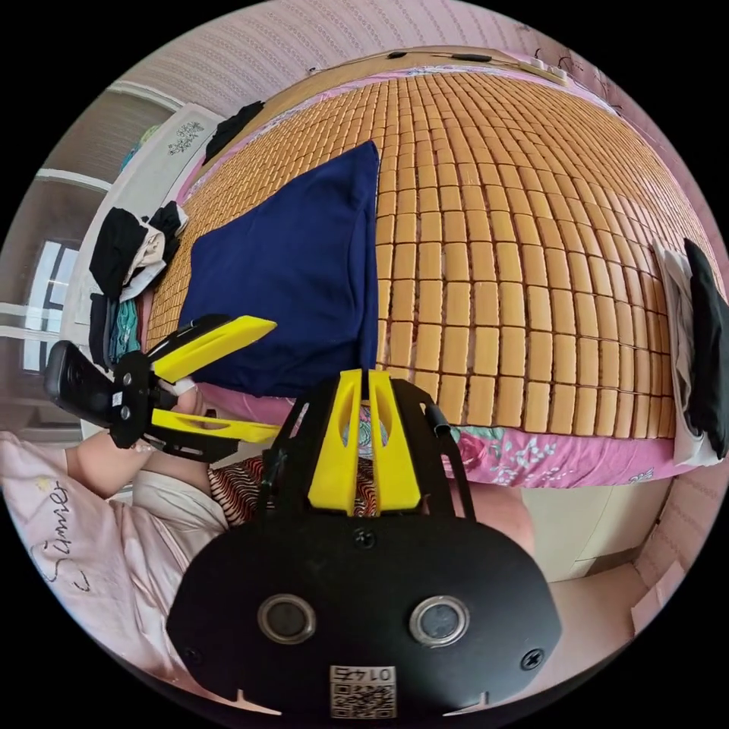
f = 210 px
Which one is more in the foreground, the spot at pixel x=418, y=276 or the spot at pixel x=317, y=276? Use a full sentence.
Out of the spot at pixel x=418, y=276 and the spot at pixel x=317, y=276, closest to the camera is the spot at pixel x=418, y=276.
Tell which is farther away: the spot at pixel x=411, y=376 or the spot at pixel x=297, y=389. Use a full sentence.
Comparing how far the spot at pixel x=411, y=376 and the spot at pixel x=297, y=389 are from the camera, the farther is the spot at pixel x=297, y=389.
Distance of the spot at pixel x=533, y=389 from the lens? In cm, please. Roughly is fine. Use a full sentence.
As far as I can tell, the spot at pixel x=533, y=389 is 14 cm from the camera.
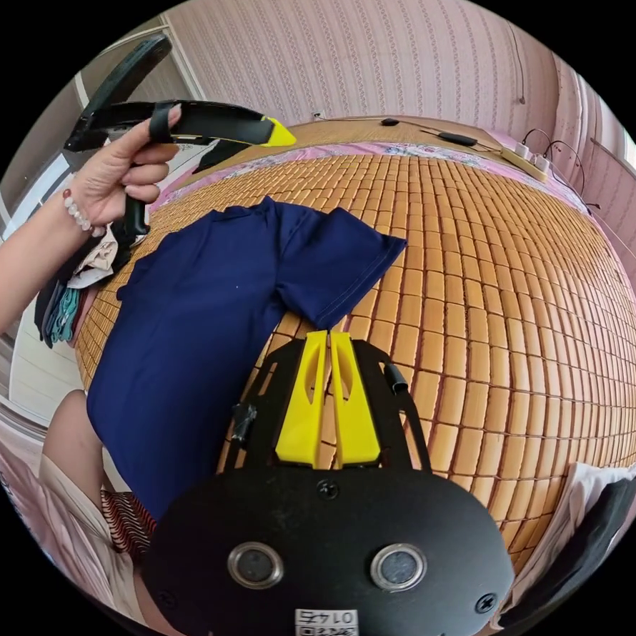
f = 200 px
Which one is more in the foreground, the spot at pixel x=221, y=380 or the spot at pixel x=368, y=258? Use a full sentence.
Out of the spot at pixel x=221, y=380 and the spot at pixel x=368, y=258, closest to the camera is the spot at pixel x=221, y=380.
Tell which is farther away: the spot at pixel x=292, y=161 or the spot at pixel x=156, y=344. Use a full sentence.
Comparing how far the spot at pixel x=292, y=161 and the spot at pixel x=156, y=344 are from the camera, the farther is the spot at pixel x=292, y=161.
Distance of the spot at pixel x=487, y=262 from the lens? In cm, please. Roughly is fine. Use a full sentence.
As far as I can tell, the spot at pixel x=487, y=262 is 19 cm from the camera.
